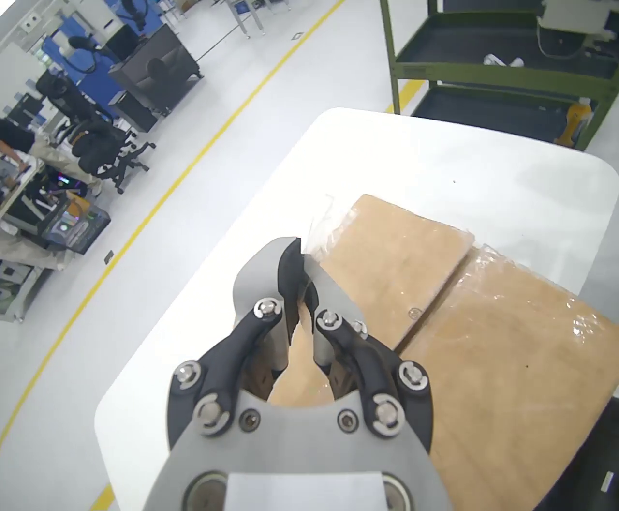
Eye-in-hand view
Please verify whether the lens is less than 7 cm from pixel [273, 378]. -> Nope.
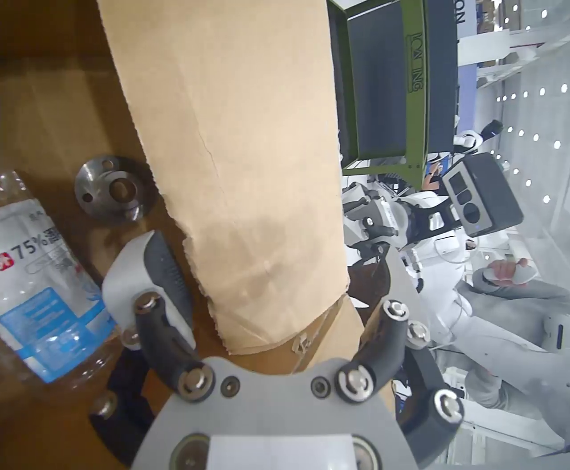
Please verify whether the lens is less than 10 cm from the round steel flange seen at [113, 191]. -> Nope.
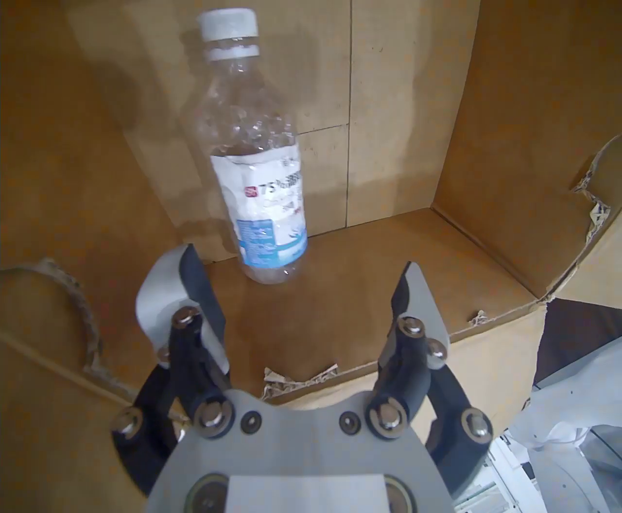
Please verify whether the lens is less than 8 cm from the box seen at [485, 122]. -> Nope.
